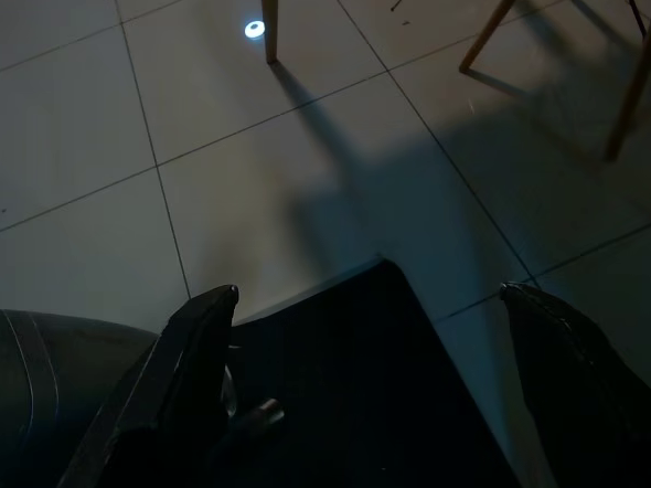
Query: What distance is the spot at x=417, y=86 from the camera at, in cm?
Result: Around 105.3 cm.
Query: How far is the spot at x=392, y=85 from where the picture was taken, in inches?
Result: It's about 41.8 in away.
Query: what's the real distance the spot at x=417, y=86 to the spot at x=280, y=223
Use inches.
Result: Around 19.0 in, point to point.
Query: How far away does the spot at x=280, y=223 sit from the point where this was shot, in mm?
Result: Approximately 903 mm.
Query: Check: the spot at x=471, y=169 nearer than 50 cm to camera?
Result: no
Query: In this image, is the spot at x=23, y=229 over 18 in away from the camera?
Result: yes
